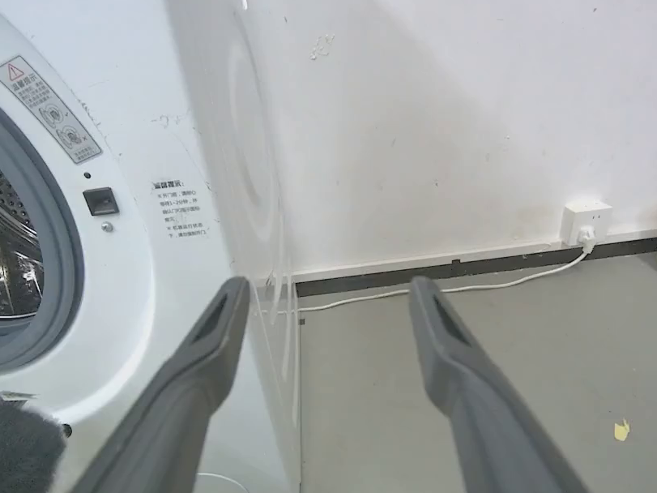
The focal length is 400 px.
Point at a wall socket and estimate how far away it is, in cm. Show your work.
Pixel: (586, 212)
Opposite edges: (561, 223), (609, 223)
Apparent size = 609 - 561 = 48 px
Real size ~ 11.5 cm
Distance from the camera = focal length * real size / apparent size = 400 * 11.5 / 48 = 95.8 cm
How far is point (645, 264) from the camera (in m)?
1.007
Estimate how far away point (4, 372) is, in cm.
44.9
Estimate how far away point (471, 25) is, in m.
0.791
